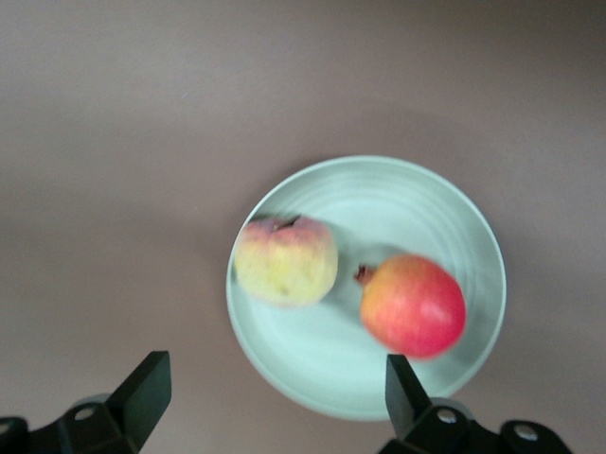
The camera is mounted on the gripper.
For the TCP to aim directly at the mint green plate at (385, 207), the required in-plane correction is 7.9 centimeters to the right and 6.0 centimeters up.
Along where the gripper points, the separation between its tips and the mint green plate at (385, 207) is 14.7 centimeters.
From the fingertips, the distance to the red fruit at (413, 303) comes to 11.9 centimeters.
